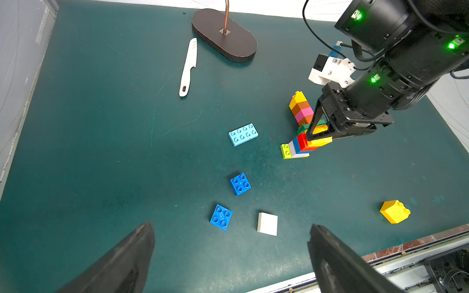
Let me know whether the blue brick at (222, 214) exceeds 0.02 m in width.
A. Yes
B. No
A
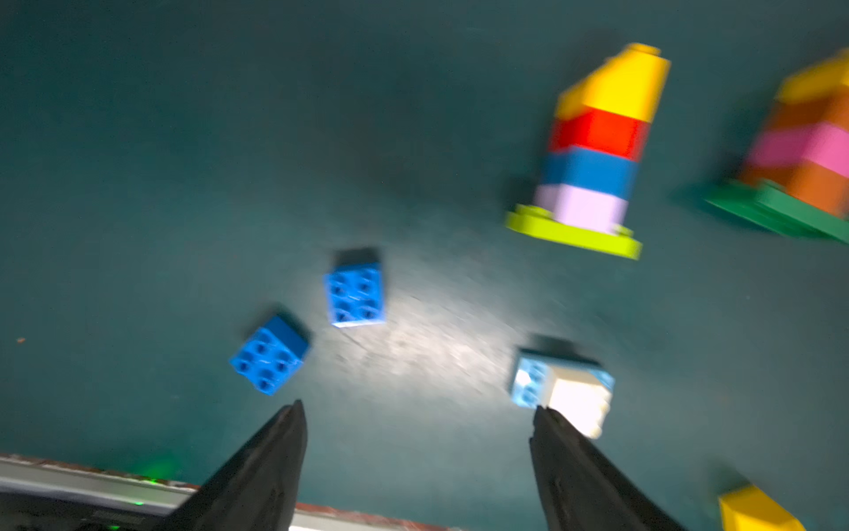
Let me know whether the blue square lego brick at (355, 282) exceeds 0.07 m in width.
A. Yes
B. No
B
